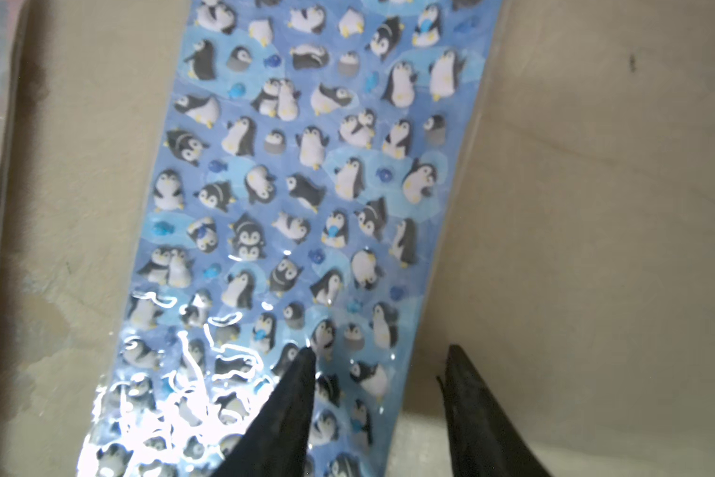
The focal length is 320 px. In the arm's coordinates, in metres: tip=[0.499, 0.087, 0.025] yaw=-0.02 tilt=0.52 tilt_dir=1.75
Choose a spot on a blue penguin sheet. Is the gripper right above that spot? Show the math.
Blue penguin sheet: at (313, 130)
Where the gripper would land: (382, 370)
Error right in the picture: about -0.021 m
Error up in the picture: about 0.069 m
Picture right, in the arm's axes = (cos(yaw), sin(yaw)) = (cos(-0.02), sin(-0.02)) = (1.000, -0.020)
Picture up, in the arm's axes = (-sin(yaw), cos(yaw)) = (0.020, 1.000)
Move = error right * picture right + error up * picture up = -0.021 * (1.000, -0.020) + 0.069 * (0.020, 1.000) = (-0.020, 0.069) m
Target = tip + move = (0.499, 0.087) + (-0.020, 0.069) = (0.479, 0.156) m
Length of the move = sqrt((-0.020)^2 + 0.069^2) = 0.072 m
Lined up (within 0.02 m)? 0.072 >= 0.02, so no
